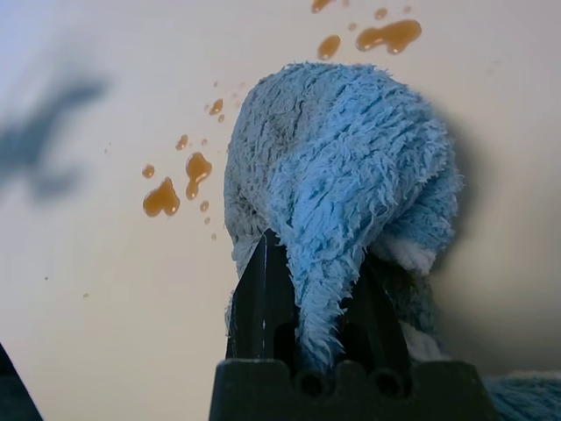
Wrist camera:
Give me the range from the camera to pixel [382, 206]. Answer in millimeters. Answer: 82 mm
How far back from the lens is pixel [71, 168], in millimeters? Answer: 274 mm
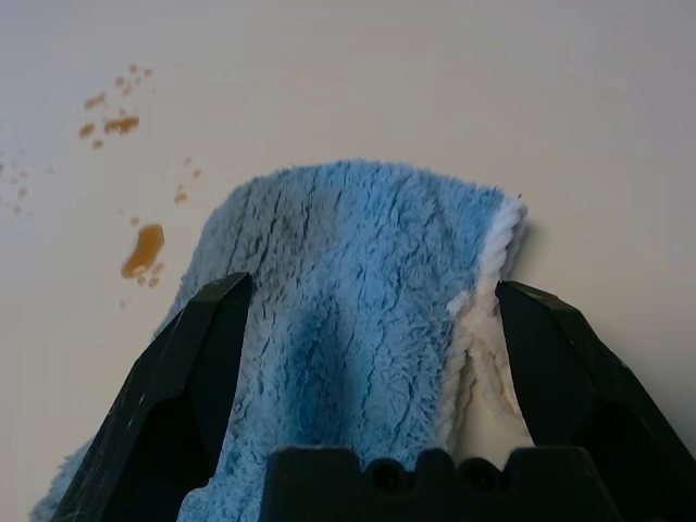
Give me the range from the camera to pixel [548, 421]. Answer in millimeters. Answer: 91 mm
How far back from the lens is pixel [520, 360], in millimeters? Answer: 107 mm
